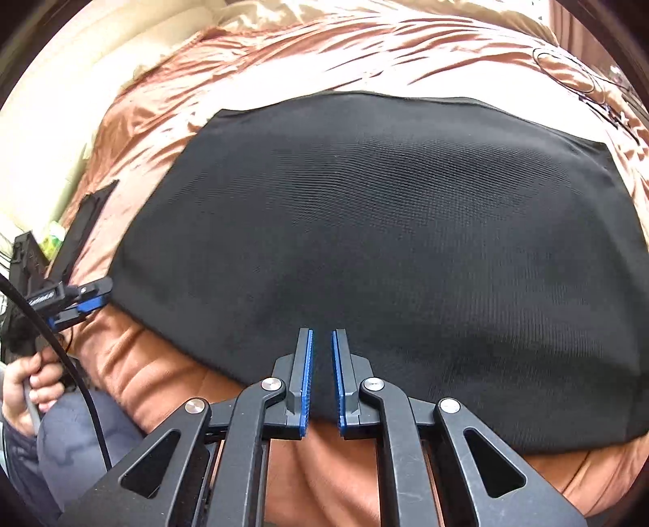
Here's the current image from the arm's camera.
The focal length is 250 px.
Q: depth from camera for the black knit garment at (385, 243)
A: 14.2 centimeters.
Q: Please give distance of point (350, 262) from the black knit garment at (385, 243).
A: 2.3 centimeters.
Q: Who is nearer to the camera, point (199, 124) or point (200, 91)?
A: Point (199, 124).
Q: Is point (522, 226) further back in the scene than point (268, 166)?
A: No.
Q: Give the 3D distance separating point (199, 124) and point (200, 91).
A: 28.1 centimeters.
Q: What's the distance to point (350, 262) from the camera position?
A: 14.4 centimeters.
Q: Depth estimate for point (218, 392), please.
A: 14.6 centimeters.
